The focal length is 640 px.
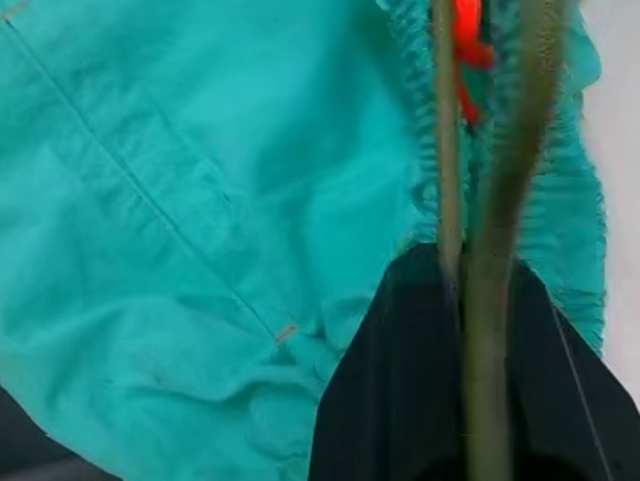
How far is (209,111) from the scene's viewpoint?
0.167 metres

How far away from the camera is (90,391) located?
147 mm

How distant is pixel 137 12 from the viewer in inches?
6.89

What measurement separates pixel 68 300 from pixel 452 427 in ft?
0.388

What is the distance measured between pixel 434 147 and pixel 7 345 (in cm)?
11.2

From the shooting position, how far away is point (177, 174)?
16.2 centimetres

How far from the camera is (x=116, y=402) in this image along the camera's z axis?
0.145m

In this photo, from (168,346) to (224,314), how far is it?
0.56 inches

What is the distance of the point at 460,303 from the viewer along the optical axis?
0.074 metres

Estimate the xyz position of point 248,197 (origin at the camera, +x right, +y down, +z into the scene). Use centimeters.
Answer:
(-1.7, -1.1, 15.7)

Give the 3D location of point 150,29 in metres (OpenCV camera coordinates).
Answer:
(-0.046, -0.058, 0.175)

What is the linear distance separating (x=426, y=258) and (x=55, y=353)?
0.103 metres

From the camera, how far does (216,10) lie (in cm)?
17.8

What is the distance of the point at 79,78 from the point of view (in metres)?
0.169

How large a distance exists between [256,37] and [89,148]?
0.053 meters

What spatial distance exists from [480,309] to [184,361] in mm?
90

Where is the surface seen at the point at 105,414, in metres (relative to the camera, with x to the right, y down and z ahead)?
(-0.046, 0.038, 0.144)

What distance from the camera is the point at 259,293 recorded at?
0.494ft
